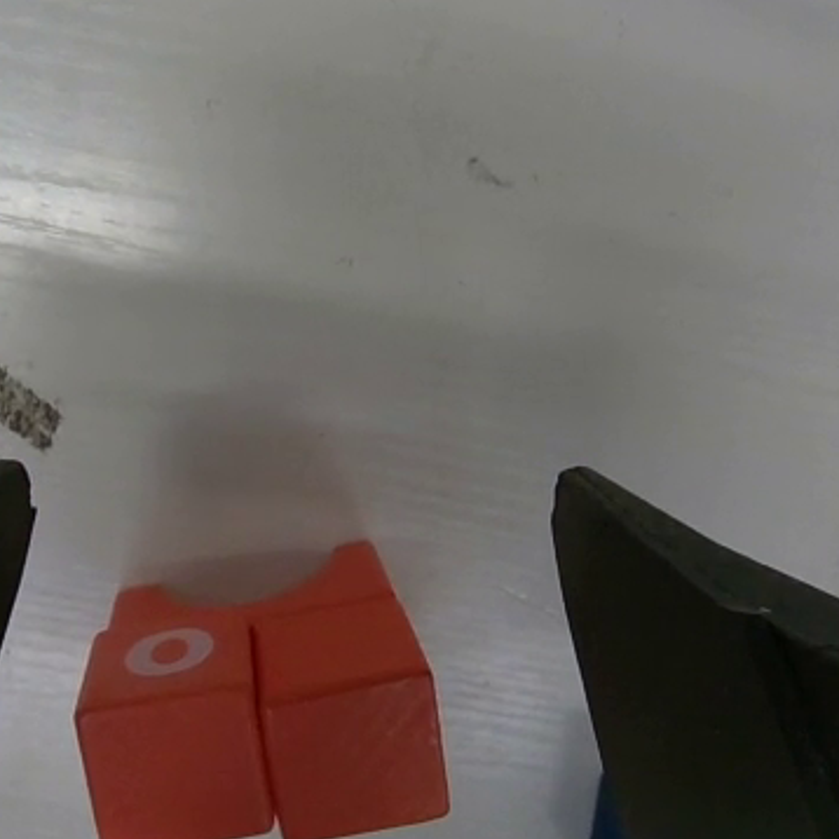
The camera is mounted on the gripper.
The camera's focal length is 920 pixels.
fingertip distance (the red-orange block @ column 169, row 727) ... 0.045 m
